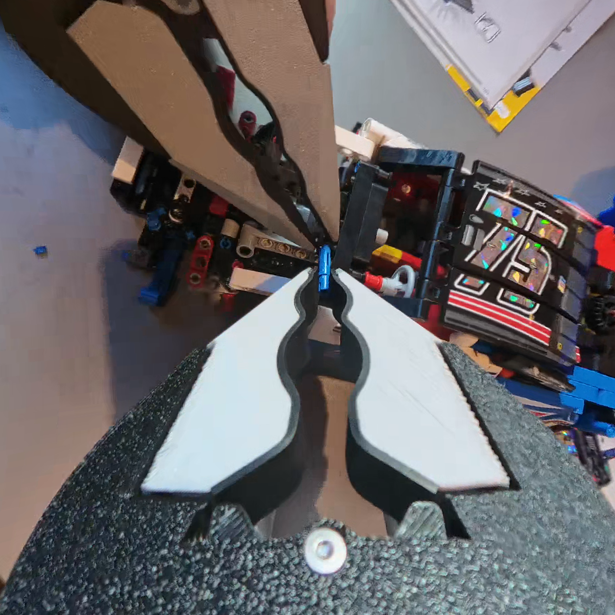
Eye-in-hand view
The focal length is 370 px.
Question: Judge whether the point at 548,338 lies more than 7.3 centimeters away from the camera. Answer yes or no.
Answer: yes

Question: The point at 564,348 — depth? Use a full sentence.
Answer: The point at 564,348 is at a depth of 16.5 centimeters.

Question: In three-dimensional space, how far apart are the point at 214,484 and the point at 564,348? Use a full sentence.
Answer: A straight line from the point at 214,484 to the point at 564,348 would be 16.8 centimeters long.

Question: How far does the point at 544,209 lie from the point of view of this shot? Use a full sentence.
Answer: Relative to the camera, the point at 544,209 sits at a depth of 16.2 centimeters.

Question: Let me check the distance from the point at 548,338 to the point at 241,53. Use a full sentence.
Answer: The distance separating the point at 548,338 and the point at 241,53 is roughly 16.2 centimeters.

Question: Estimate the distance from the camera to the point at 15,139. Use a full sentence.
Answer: In this image, the depth of the point at 15,139 is roughly 18.1 centimeters.

